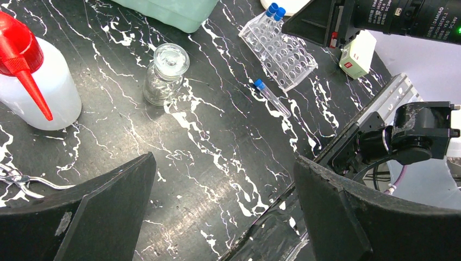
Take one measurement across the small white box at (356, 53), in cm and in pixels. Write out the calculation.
Actual size: about 6.4 cm
Endpoints: (342, 50), (371, 57)
Size in pixels = sqrt((371 - 342)^2 + (57 - 50)^2) = 30 px
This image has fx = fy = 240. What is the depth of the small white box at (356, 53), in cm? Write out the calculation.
Depth = focal length * actual size / size in pixels = 240 * 6.4 / 30 = 51.2 cm
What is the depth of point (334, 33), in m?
0.283
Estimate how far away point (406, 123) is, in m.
0.362
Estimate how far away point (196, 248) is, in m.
0.297
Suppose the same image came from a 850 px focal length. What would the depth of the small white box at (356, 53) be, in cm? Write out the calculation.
Depth = focal length * actual size / size in pixels = 850 * 6.4 / 30 = 181.3 cm
